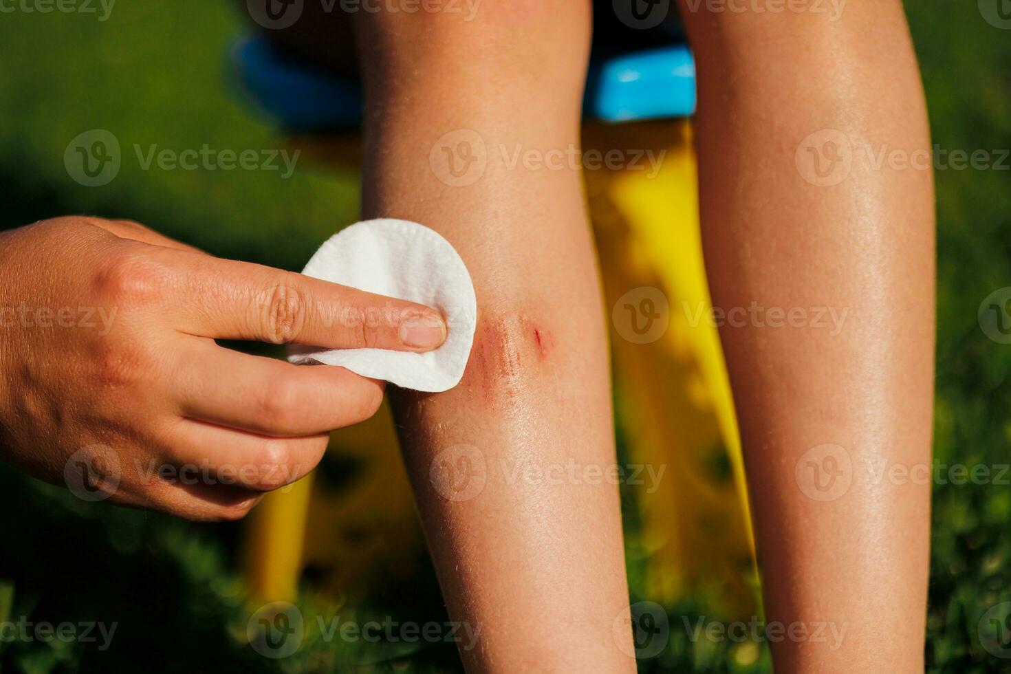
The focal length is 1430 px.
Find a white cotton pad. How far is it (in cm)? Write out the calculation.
Pixel: (399, 279)
Endpoints: (359, 222), (450, 388)
Apparent size = √((450 − 359)² + (388 − 222)²) = 189 px
Real size ≈ 5.6 cm
Distance from the camera = focal length × real size ÷ apparent size = 1430 × 5.6 ÷ 189 = 42.4 cm
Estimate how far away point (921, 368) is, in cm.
44.9
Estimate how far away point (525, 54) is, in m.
0.437
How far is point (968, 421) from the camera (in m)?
0.644
